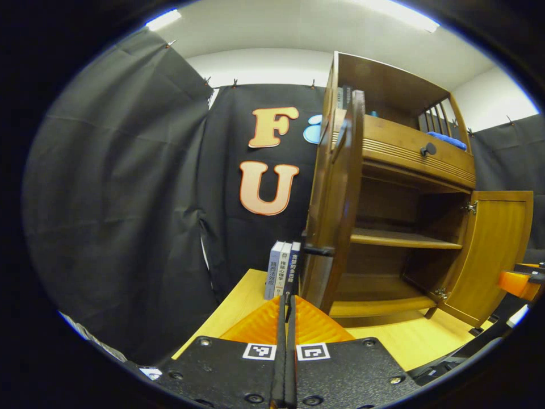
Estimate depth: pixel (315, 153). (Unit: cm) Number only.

89.0

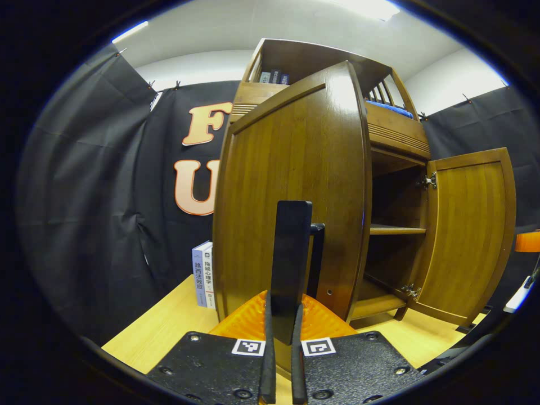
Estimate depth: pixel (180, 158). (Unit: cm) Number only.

85.2

